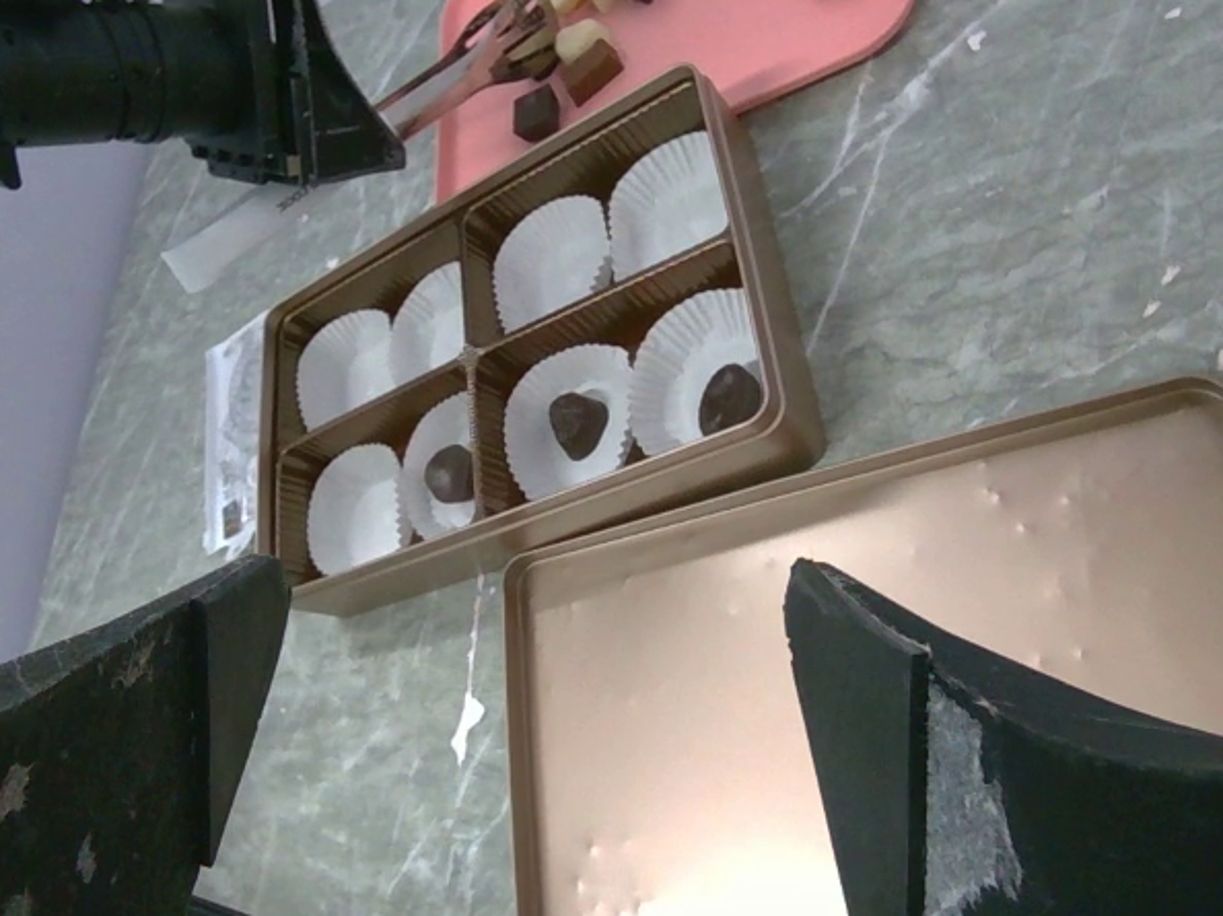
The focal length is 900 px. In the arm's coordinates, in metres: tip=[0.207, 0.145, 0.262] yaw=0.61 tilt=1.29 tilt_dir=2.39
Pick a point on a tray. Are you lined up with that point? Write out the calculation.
Tray: pixel (1075, 532)
Going straight down, the gripper lands at: (943, 701)
Gap right in the picture ≈ 0.056 m
Gap up in the picture ≈ 0.057 m
Picture right, in the arm's axes = (cos(yaw), sin(yaw)) = (cos(0.61), sin(0.61)) = (0.820, 0.573)
Picture up, in the arm's axes = (-sin(yaw), cos(yaw)) = (-0.573, 0.820)
Move = gap right × picture right + gap up × picture up = 0.056 × (0.820, 0.573) + 0.057 × (-0.573, 0.820) = (0.013, 0.079) m
New position = tip + move = (0.207, 0.145) + (0.013, 0.079) = (0.220, 0.224) m
Distance to move = √(0.013² + 0.079²) = 0.080 m
Lined up (within 0.02 m)? 0.080 ≥ 0.02, so no
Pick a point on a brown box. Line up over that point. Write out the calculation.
Brown box: pixel (579, 163)
Going straight down, the gripper lands at: (943, 701)
Gap right in the picture ≈ -0.137 m
Gap up in the picture ≈ 0.287 m
Picture right, in the arm's axes = (cos(yaw), sin(yaw)) = (cos(0.61), sin(0.61)) = (0.820, 0.573)
Picture up, in the arm's axes = (-sin(yaw), cos(yaw)) = (-0.573, 0.820)
Move = gap right × picture right + gap up × picture up = -0.137 × (0.820, 0.573) + 0.287 × (-0.573, 0.820) = (-0.277, 0.157) m
New position = tip + move = (0.207, 0.145) + (-0.277, 0.157) = (-0.070, 0.302) m
Distance to move = √((-0.277)² + 0.157²) = 0.318 m
Lined up before the move (within 0.02 m)? 0.318 ≥ 0.02, so no
